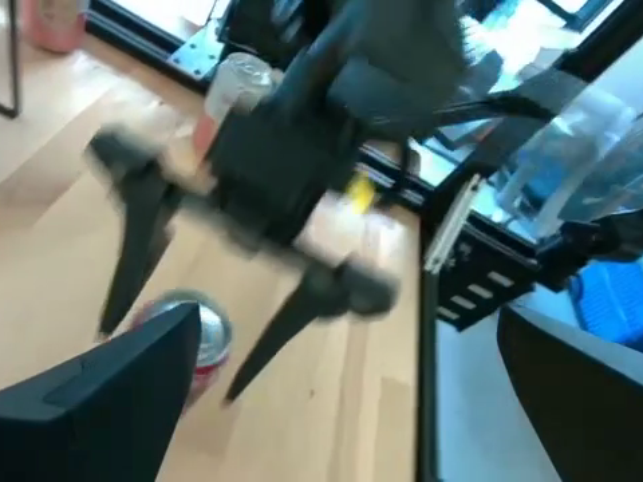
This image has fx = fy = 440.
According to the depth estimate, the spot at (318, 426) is 40.3 centimetres from the camera.
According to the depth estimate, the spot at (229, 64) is 47.5 centimetres from the camera.
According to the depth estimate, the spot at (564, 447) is 8.4 centimetres from the camera.
